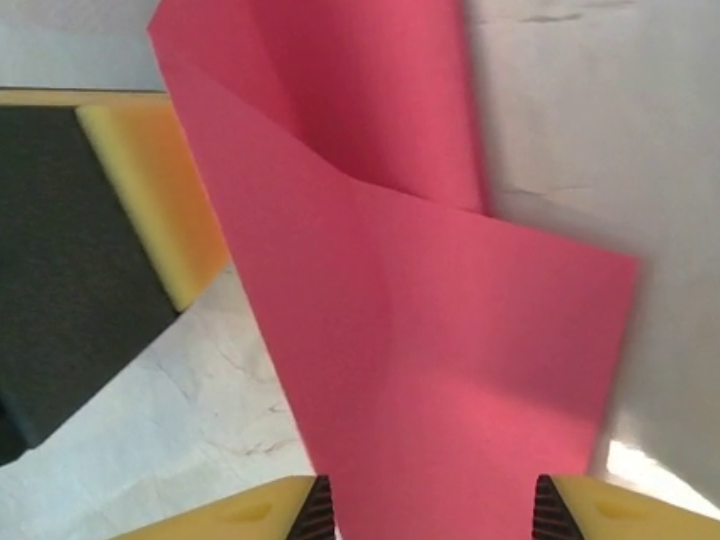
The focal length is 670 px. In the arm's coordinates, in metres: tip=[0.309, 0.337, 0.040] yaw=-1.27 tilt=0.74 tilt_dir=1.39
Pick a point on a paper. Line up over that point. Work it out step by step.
Paper: at (442, 335)
Going straight down, the gripper lands at: (531, 444)
Gap right in the image ~ -0.018 m
Gap up in the image ~ 0.017 m
Image right, in the arm's axes = (cos(yaw), sin(yaw)) = (cos(-1.27), sin(-1.27)) = (0.296, -0.955)
Image up, in the arm's axes = (-sin(yaw), cos(yaw)) = (0.955, 0.296)
Move = gap right * image right + gap up * image up = -0.018 * (0.296, -0.955) + 0.017 * (0.955, 0.296) = (0.011, 0.022) m
Target = tip + move = (0.309, 0.337) + (0.011, 0.022) = (0.320, 0.359) m
Distance to move = sqrt(0.011**2 + 0.022**2) = 0.025 m
Lined up before the move (within 0.02 m)? 0.025 >= 0.02, so no
